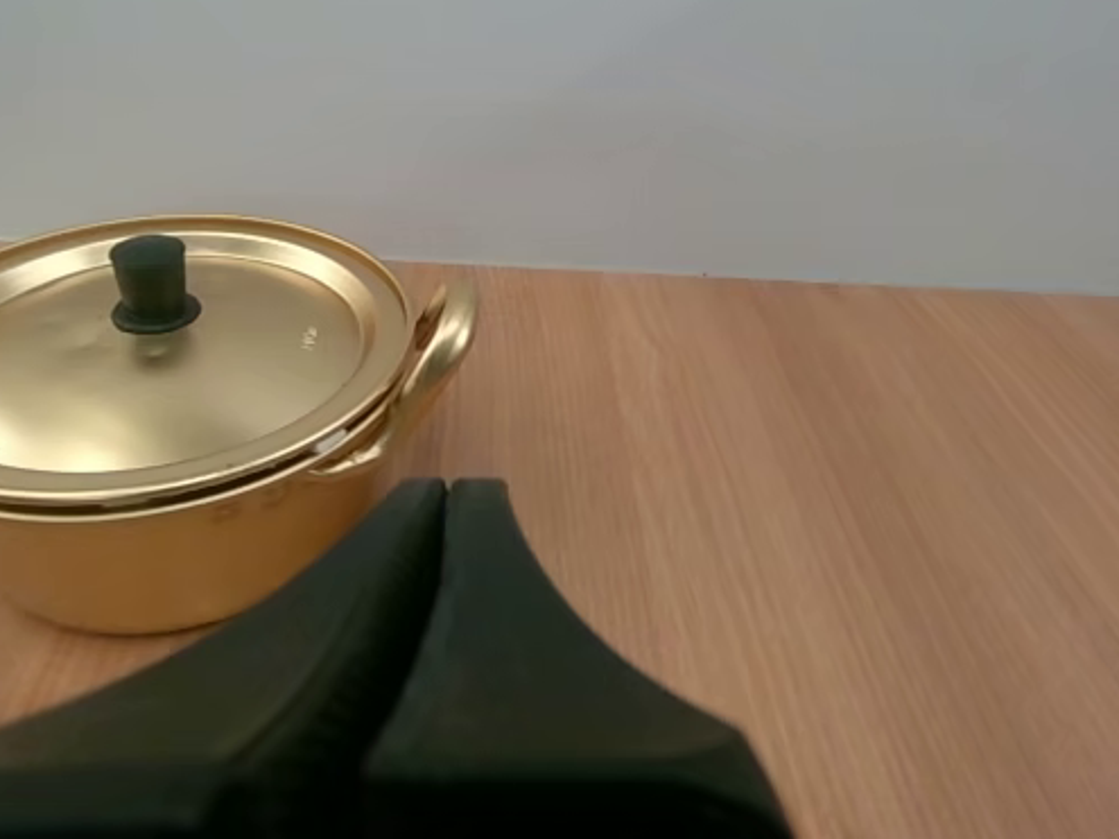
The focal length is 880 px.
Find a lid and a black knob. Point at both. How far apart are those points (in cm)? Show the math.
Lid: pixel (120, 362), depth: about 26.4 cm
Black knob: pixel (157, 306), depth: about 27.6 cm
Difference in the image plane: about 1.8 cm
Depth difference = 27.6 - 26.4 = 1.2 cm
Total distance = sqrt(difference in the image plane^2 + depth difference^2) = sqrt(1.8^2 + 1.2^2) = 2.2 cm
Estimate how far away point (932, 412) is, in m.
0.41
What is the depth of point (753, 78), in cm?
45.7
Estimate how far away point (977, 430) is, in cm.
40.0
